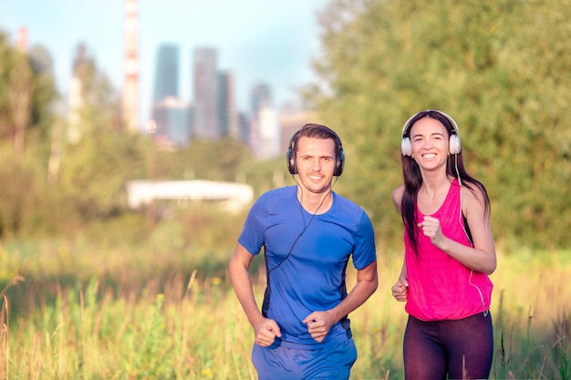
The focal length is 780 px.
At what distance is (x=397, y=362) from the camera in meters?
6.17

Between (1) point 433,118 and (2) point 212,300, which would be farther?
(2) point 212,300

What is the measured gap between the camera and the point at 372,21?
2756 cm

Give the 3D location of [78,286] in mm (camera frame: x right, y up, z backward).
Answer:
(-2521, -1180, -9508)

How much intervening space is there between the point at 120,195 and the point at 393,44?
57.2ft

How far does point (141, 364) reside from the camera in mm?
5410

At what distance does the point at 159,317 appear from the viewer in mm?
5406

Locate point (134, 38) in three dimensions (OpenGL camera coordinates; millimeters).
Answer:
(-12140, 12177, -62656)

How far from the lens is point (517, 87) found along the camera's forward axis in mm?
15258

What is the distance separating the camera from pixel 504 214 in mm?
15297

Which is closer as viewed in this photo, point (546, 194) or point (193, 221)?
point (546, 194)

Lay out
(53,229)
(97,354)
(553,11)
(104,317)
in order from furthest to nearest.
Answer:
(53,229)
(553,11)
(104,317)
(97,354)

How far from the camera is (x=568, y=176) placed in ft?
48.8

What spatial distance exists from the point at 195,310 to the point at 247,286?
15.1 feet

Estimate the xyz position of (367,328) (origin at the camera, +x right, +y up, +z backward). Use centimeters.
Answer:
(76, -128, -721)

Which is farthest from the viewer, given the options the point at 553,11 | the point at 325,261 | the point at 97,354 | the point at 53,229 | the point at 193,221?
the point at 193,221

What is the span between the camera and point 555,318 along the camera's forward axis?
7.60 meters

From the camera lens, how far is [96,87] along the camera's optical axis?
185 feet

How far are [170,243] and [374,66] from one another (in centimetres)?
681

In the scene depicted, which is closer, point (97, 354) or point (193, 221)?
point (97, 354)

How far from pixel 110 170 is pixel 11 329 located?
117 ft

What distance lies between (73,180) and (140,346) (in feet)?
101

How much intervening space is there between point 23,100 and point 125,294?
41510 mm
